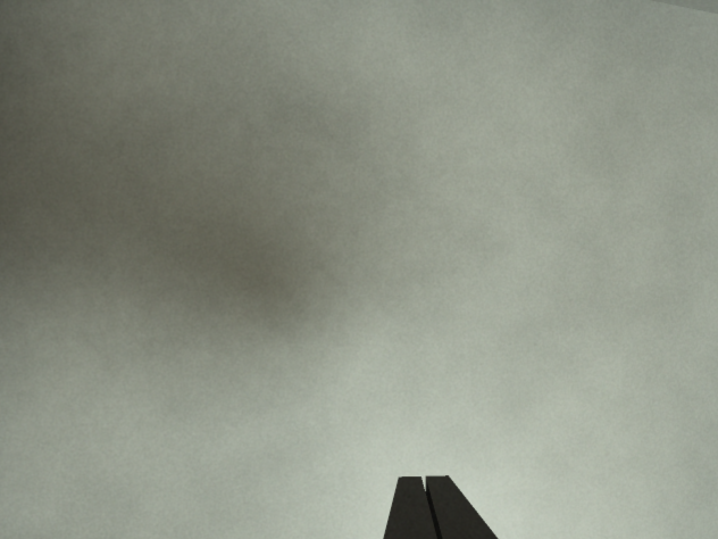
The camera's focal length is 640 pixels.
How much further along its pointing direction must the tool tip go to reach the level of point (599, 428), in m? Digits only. 0.06
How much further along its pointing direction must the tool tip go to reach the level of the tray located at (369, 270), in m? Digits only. 0.06
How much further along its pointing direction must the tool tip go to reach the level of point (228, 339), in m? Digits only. 0.04
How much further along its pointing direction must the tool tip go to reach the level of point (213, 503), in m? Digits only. 0.03
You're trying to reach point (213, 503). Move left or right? left
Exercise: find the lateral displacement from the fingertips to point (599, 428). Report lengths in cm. right by 6
